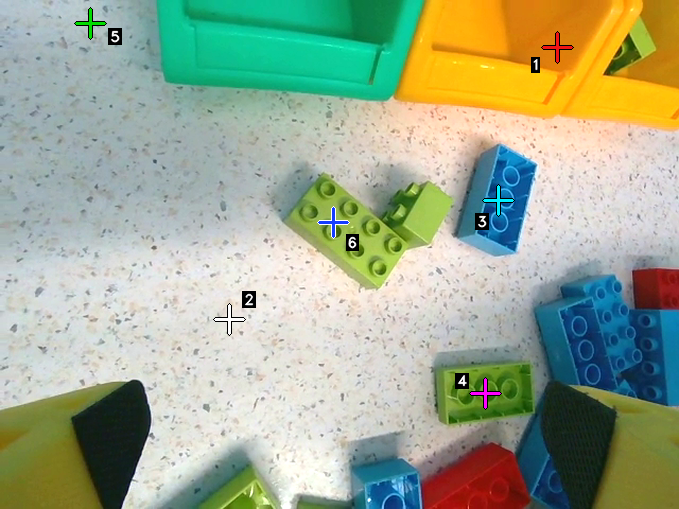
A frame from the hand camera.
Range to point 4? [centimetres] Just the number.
25.3
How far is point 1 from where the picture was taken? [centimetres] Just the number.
25.8
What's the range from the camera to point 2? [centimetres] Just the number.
21.8
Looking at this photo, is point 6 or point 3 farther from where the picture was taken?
point 3
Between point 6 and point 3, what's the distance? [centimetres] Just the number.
10.8
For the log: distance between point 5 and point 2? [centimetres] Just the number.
17.0
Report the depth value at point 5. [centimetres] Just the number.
21.3
